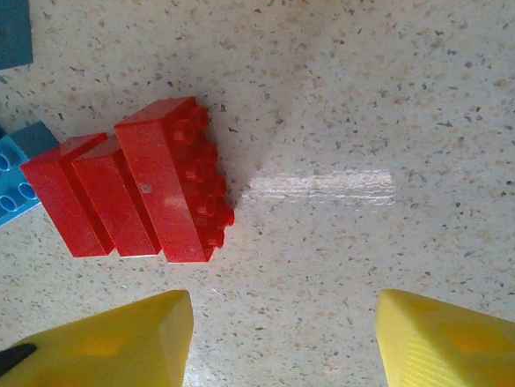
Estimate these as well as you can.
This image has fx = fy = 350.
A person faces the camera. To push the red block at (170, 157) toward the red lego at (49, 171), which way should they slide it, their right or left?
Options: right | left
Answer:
right
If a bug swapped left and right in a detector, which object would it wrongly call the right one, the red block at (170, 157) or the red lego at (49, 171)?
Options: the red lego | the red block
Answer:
the red lego
